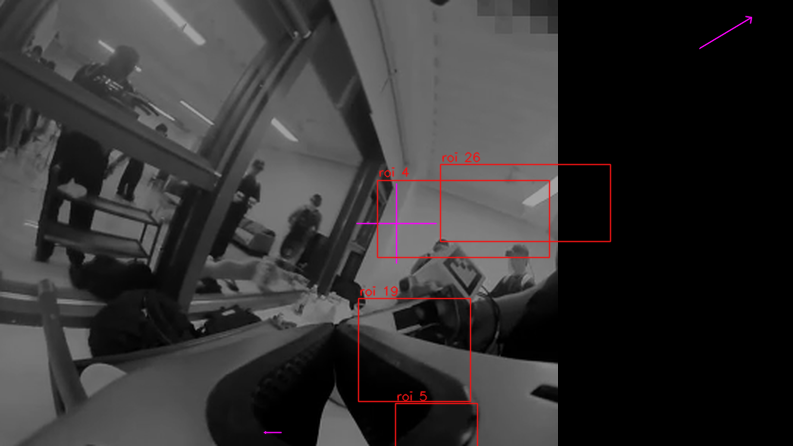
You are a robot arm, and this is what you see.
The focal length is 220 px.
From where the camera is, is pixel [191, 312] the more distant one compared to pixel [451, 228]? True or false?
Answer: false
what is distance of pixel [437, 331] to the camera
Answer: Depth: 0.20 m.
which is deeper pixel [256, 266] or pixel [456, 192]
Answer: Pixel [456, 192].
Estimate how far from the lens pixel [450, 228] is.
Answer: I'd say 3.08 m.
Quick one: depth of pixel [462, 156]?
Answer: Roughly 2.36 m from the viewpoint.
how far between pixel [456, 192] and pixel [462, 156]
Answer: It comes to 0.98 m.
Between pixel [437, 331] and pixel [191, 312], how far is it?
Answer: Best guess: 1.10 m.
